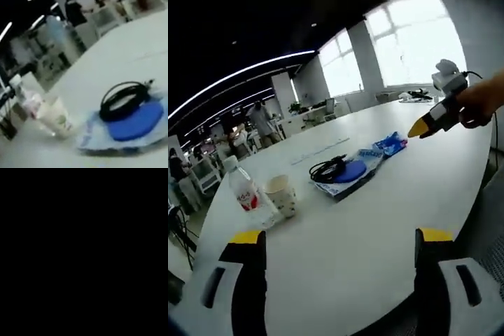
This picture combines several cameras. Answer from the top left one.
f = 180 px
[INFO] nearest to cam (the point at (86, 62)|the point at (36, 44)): point at (86, 62)
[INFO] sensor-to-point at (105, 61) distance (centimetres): 68.7
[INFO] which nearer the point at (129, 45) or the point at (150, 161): point at (150, 161)
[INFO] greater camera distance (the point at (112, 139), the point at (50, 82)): point at (50, 82)
